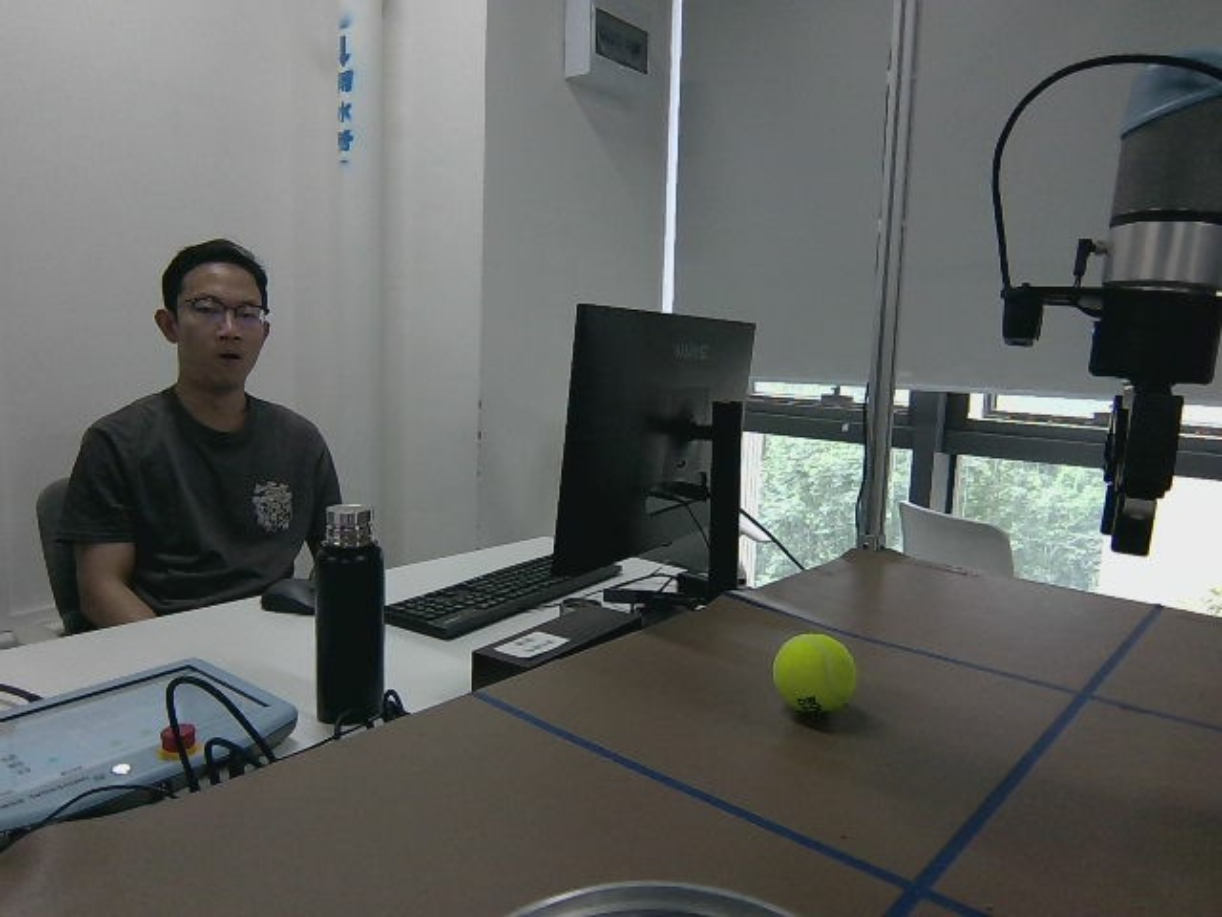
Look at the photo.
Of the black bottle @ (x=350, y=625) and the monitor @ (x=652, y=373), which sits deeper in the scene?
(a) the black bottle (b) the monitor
b
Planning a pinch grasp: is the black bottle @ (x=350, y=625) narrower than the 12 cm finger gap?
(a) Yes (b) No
a
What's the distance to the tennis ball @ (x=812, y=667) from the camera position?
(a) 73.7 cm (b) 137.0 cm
a
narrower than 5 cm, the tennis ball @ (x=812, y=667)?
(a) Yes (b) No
b
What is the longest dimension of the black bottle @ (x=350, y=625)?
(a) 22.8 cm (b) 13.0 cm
a
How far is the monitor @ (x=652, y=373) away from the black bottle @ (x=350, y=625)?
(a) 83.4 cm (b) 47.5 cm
b
